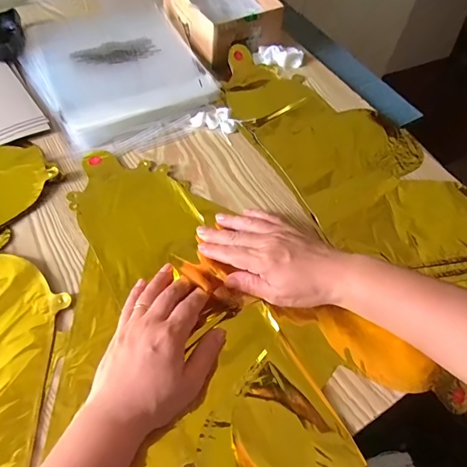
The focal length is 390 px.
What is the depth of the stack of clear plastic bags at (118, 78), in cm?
57.2
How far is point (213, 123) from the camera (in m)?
0.516
